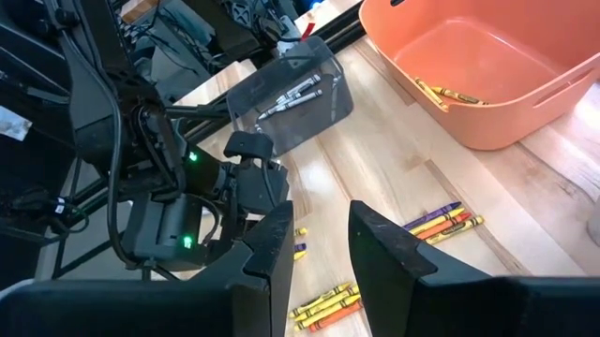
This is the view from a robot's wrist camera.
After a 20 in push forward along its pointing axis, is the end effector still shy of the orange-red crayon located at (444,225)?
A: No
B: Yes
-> A: No
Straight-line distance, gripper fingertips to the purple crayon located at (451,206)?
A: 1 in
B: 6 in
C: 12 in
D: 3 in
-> C: 12 in
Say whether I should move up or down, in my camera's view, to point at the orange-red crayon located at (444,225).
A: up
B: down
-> B: down
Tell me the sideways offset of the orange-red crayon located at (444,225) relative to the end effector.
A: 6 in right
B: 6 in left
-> A: 6 in right
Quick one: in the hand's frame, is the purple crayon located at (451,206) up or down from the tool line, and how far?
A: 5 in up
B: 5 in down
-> B: 5 in down
